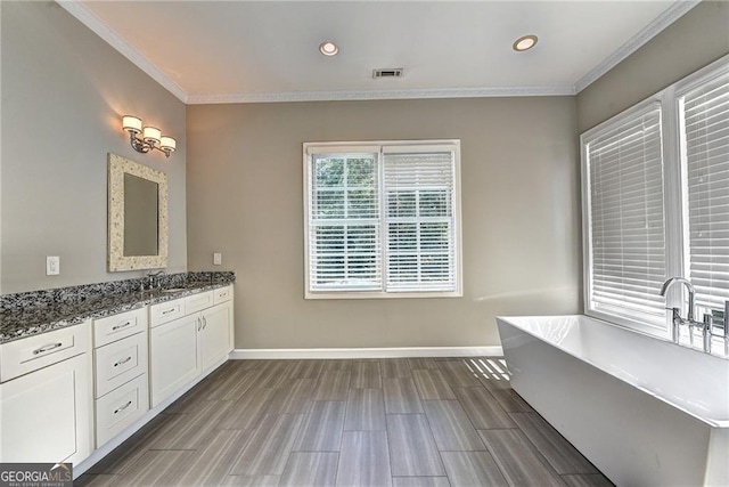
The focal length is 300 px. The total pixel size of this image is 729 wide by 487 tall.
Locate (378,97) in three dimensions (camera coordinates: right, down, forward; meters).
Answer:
(0.16, -1.67, 3.49)

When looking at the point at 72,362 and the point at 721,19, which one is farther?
the point at 721,19

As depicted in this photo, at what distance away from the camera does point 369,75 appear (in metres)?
3.15

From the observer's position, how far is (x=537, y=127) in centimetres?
350

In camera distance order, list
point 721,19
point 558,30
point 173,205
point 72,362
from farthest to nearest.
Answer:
1. point 173,205
2. point 558,30
3. point 721,19
4. point 72,362

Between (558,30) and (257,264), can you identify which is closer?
(558,30)

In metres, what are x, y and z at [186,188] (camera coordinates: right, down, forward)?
(-2.07, -0.64, 3.53)

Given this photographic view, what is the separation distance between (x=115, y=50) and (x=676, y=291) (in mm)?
4940

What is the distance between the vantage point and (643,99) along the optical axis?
8.61 feet

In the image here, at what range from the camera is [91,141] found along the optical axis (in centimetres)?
233

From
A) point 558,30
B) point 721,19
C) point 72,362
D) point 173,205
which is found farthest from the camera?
point 173,205

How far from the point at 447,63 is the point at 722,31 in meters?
1.87

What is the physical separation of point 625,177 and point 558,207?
716 mm

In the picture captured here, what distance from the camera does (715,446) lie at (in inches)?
44.4

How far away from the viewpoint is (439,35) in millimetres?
2580

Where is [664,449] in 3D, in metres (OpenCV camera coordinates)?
(1.28, 0.88, 1.30)

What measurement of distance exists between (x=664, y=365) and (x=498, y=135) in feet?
8.46

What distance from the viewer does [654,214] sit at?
252cm

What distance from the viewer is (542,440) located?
203 cm

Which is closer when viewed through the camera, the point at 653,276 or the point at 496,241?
the point at 653,276

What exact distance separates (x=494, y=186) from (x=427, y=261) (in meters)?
1.16

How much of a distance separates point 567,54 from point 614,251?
1.94 metres

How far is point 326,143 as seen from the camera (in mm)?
3508
